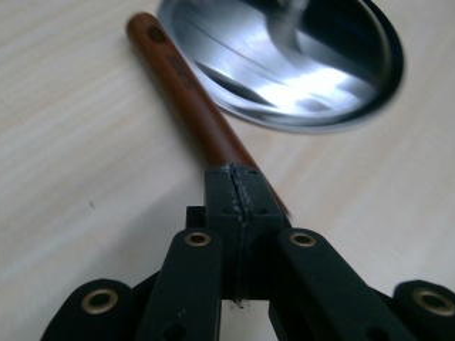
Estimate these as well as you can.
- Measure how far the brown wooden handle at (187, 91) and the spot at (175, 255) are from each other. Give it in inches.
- 3.1 inches
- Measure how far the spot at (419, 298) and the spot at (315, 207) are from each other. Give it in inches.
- 3.0 inches
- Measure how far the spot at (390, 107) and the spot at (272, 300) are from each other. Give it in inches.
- 5.3 inches
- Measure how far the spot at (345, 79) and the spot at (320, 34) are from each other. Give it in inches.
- 1.3 inches
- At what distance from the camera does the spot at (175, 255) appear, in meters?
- 0.065 meters
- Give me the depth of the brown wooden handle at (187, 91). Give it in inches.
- 4.9 inches
